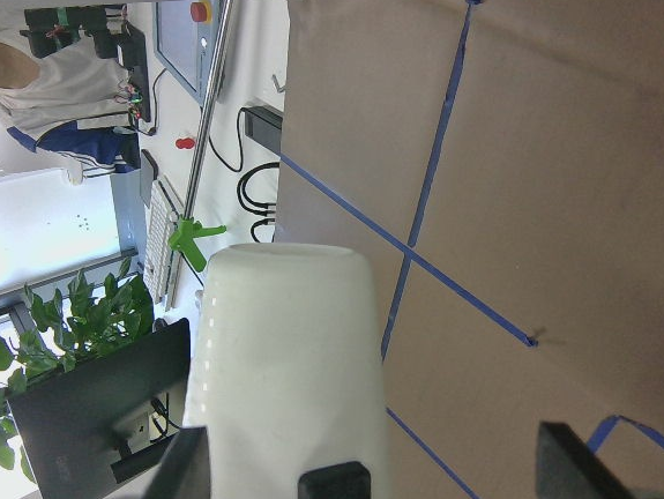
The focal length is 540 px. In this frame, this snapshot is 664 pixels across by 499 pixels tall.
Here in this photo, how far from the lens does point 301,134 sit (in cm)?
65.7

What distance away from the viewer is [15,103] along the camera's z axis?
1.376 metres

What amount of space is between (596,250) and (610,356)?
8.9 cm

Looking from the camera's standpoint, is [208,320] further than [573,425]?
No

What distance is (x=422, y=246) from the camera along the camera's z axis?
0.557 meters

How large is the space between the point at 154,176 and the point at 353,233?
31.63 inches

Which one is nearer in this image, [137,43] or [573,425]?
[573,425]

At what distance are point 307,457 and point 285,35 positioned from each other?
0.682 metres

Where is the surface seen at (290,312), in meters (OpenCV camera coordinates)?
(-0.013, 0.020, 0.168)

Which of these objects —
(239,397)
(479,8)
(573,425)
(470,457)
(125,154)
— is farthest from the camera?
(125,154)

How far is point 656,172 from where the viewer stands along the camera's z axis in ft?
1.185

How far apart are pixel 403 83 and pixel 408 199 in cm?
11.4

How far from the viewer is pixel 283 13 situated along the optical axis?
729 millimetres

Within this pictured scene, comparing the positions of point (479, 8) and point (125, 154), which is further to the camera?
point (125, 154)

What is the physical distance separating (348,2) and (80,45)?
110.7 cm

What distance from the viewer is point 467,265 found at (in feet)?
1.696

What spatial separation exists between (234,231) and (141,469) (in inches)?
20.09

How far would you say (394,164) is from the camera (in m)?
0.551

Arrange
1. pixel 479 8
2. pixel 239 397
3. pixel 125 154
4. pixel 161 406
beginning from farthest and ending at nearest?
pixel 125 154 > pixel 161 406 > pixel 479 8 > pixel 239 397

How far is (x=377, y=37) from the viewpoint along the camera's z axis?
51.6 cm

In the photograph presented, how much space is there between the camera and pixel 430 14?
461 mm

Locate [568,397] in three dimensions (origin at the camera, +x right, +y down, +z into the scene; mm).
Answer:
(209, 131, 475)

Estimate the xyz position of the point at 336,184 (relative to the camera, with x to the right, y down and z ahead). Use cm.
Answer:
(0.5, -7.7, 63.5)
